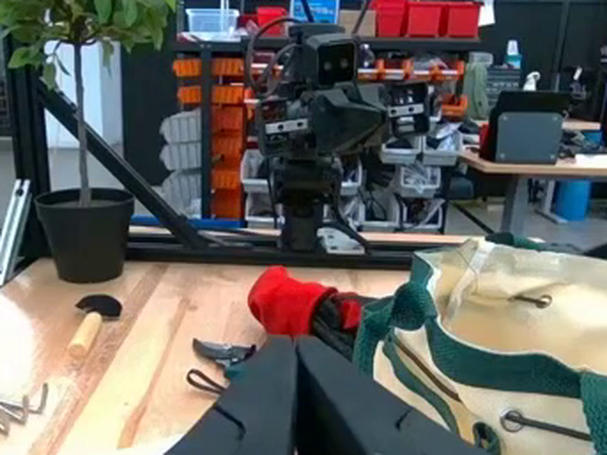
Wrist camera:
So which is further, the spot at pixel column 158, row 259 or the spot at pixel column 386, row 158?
the spot at pixel column 386, row 158
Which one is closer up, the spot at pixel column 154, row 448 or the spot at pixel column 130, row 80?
the spot at pixel column 154, row 448
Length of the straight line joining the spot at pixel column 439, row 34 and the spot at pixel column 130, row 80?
5.5 feet
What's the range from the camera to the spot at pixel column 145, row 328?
1.8 feet
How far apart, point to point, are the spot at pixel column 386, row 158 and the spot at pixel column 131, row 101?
5.2 feet
